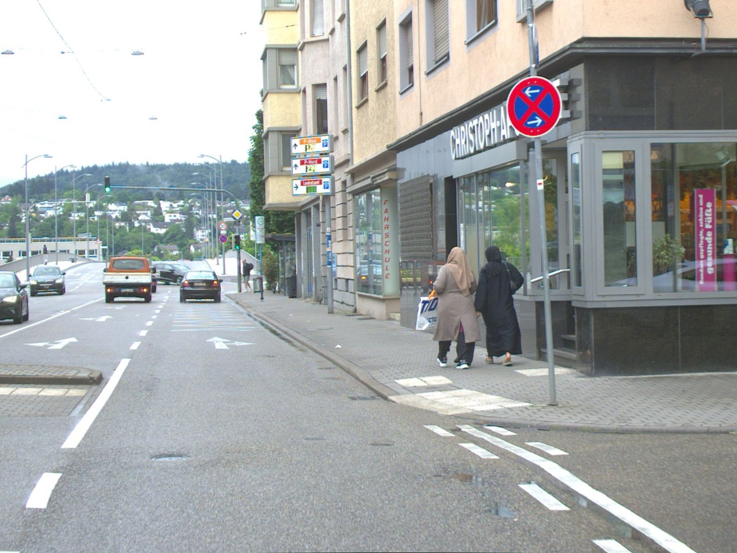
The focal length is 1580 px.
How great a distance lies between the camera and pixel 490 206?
78.2 feet

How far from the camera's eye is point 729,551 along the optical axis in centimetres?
806

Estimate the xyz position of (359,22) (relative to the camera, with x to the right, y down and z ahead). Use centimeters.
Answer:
(-26, -702, 4389)

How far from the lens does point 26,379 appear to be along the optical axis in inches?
765

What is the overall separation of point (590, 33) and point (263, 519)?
10.6 meters

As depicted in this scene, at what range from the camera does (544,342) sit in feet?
68.8

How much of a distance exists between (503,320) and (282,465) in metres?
9.31

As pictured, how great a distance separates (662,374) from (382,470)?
7.69 m

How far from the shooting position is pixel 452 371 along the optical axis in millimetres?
19753

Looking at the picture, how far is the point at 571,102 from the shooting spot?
1539 centimetres

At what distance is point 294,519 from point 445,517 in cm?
88

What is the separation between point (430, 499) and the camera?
9.75m

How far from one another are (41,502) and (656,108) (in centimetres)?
1026

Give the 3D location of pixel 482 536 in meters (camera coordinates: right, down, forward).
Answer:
(0.62, 1.40, 8.54)

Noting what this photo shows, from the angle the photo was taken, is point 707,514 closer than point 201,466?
Yes

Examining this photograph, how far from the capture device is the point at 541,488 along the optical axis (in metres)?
10.2

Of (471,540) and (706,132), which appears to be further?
(706,132)

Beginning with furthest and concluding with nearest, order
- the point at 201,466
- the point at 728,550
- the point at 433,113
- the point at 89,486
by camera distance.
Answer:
the point at 433,113
the point at 201,466
the point at 89,486
the point at 728,550

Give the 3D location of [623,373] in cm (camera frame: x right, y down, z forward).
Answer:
(290, 109, 1793)

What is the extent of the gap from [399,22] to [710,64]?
1811 cm

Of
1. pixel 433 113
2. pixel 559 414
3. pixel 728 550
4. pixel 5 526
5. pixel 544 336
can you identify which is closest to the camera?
pixel 728 550

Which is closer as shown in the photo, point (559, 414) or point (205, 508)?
point (205, 508)

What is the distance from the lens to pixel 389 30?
1466 inches
